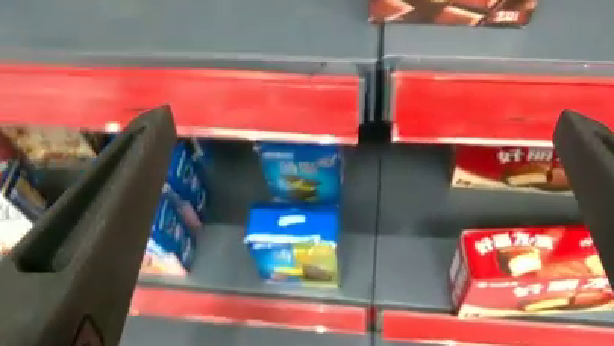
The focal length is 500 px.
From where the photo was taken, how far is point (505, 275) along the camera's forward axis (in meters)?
0.53

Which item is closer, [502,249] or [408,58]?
[408,58]

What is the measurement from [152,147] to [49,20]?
0.26 m

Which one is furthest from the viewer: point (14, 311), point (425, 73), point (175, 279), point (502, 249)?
point (175, 279)

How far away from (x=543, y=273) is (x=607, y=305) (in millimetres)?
120

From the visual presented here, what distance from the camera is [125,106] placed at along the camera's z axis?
302 mm

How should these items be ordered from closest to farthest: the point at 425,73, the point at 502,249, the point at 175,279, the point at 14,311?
the point at 14,311 < the point at 425,73 < the point at 502,249 < the point at 175,279

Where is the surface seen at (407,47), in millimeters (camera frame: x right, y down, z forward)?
(59, -74, 286)

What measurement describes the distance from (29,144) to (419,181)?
55.2 centimetres

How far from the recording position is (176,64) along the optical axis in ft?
0.96

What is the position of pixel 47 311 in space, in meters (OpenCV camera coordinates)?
(-0.037, 0.020, 0.073)

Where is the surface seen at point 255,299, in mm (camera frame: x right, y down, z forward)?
(-64, 158, 637)

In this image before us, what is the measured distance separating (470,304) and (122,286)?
54.4 centimetres

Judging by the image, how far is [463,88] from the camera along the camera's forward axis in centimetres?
28.0

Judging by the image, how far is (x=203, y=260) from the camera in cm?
65.9

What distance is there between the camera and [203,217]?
2.267 ft

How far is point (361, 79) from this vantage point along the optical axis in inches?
11.12

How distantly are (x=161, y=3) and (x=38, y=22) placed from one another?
0.252 ft

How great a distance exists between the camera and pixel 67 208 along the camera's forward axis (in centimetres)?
9.1

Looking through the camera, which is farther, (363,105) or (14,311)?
(363,105)

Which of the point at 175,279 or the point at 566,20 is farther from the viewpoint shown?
the point at 175,279

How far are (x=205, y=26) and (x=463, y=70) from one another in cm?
15.8

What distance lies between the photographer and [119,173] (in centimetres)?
10.0
